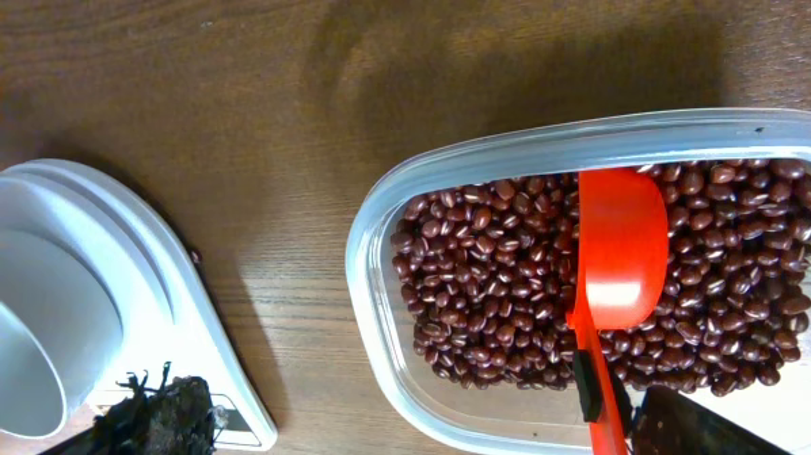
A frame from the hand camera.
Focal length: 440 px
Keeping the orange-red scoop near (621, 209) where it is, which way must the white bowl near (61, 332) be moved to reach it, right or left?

Right.

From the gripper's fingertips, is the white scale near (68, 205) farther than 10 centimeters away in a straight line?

Yes.

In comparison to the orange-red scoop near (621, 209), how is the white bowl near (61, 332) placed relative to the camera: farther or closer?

Farther.

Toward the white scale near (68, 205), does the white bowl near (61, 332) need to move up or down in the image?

Up.

